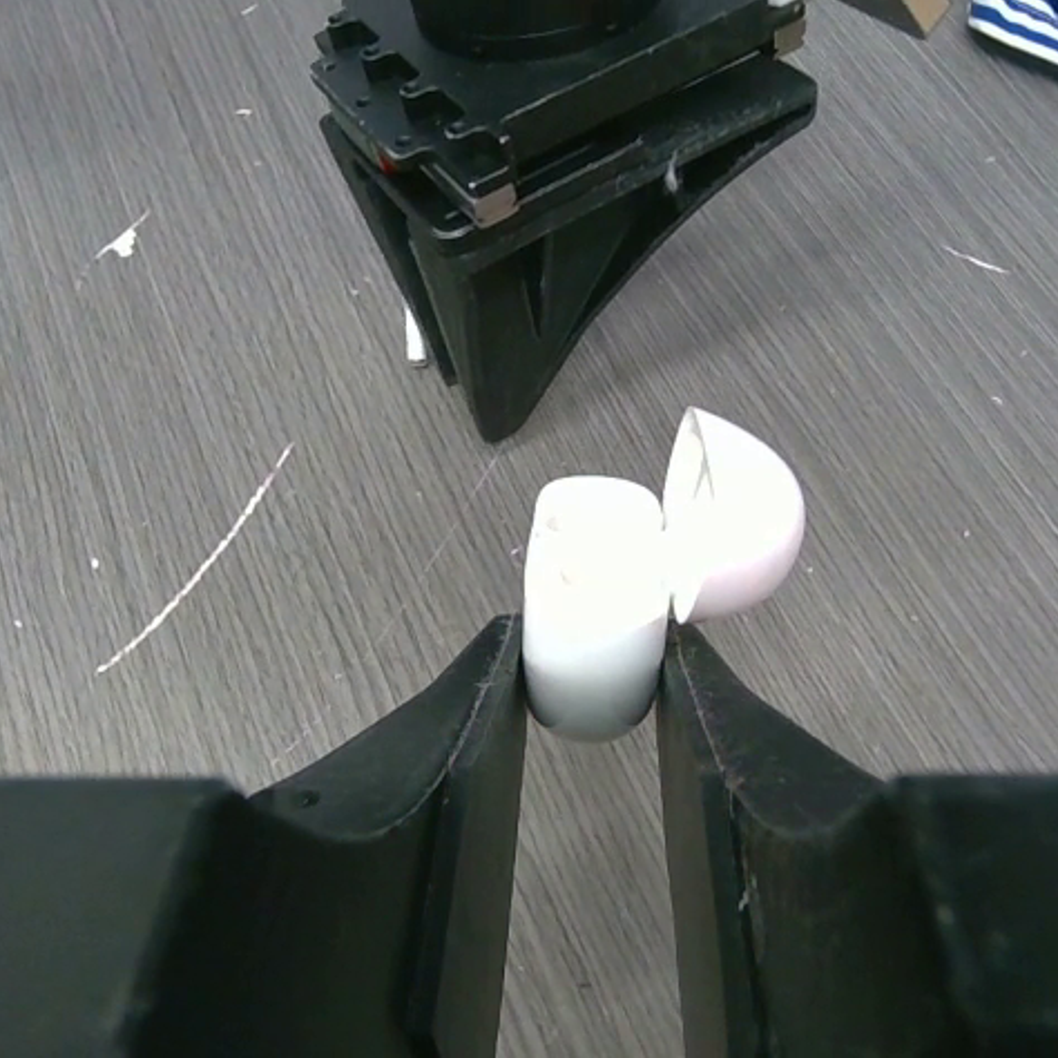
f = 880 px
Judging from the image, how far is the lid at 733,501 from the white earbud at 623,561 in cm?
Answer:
They're about 1.7 centimeters apart.
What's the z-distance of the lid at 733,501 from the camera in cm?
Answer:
11.8 centimeters, roughly.
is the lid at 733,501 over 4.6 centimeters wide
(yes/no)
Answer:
no
